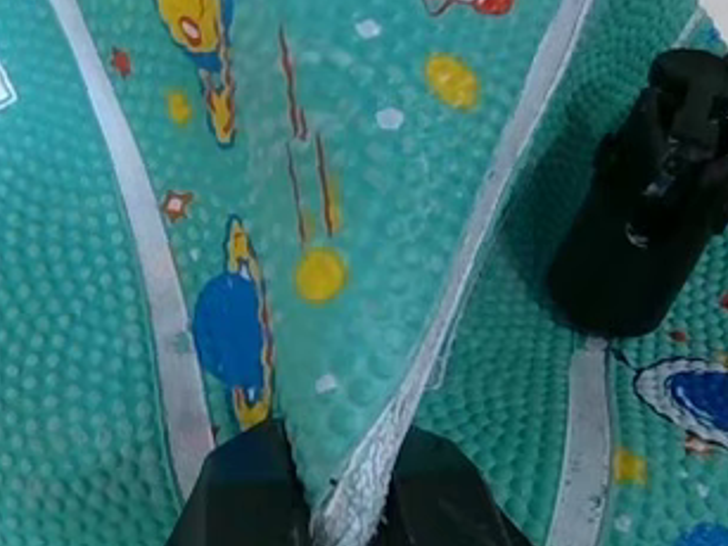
- Of the point at 610,48 and the point at 318,181, which sits deeper in the scene?
- The point at 610,48
- Estimate the distance from the camera to the small black fitting located at 650,198. No need to be exact.
- ~12 centimetres
- Taking depth into account, what's the distance between the point at 169,333 and the small black fitting located at 650,198? No need to be exact.
- ~6 centimetres
- i need the depth for the point at 321,487
No need to be exact.
- ~7 centimetres
